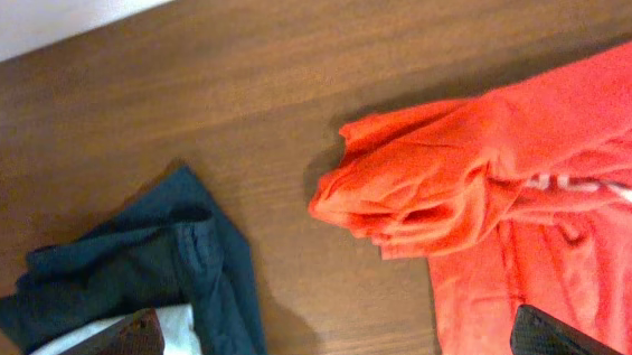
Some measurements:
Compared with the jaws, is the navy garment @ (163, 258) on the left or the right? Use a full sentence.
Answer:
To center on the navy garment @ (163, 258), the arm must translate left.
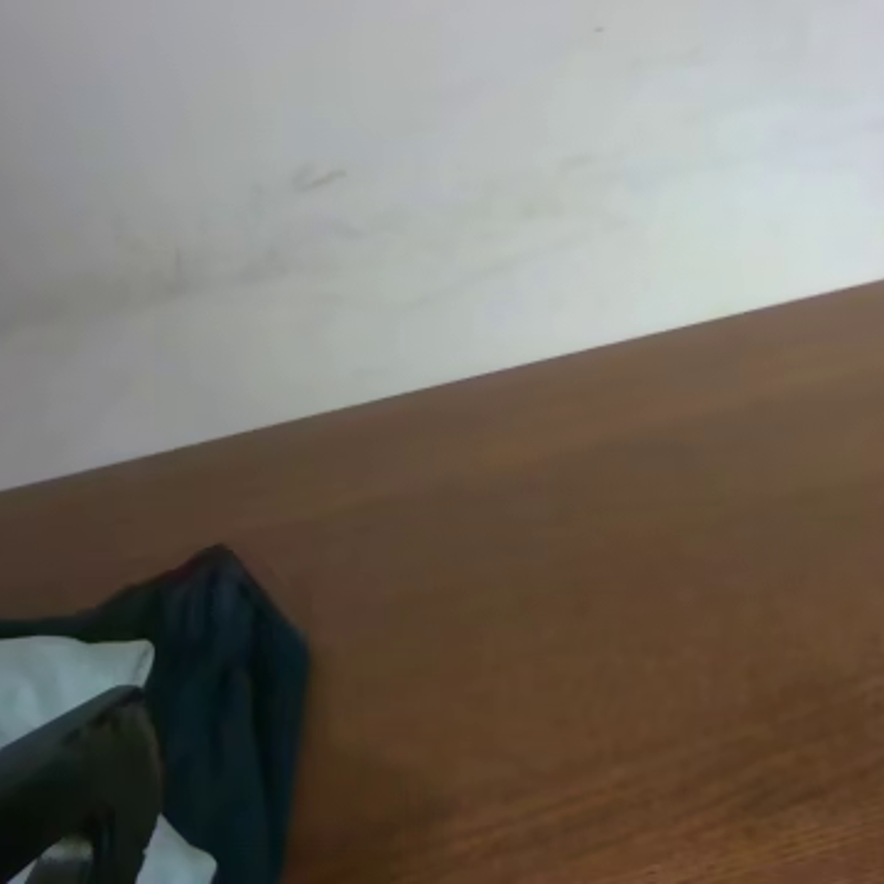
Compared with the jaws, is the navy garment @ (229, 676) on the left or the right? Use a full sentence.
Answer:
To center on the navy garment @ (229, 676), the arm must translate left.
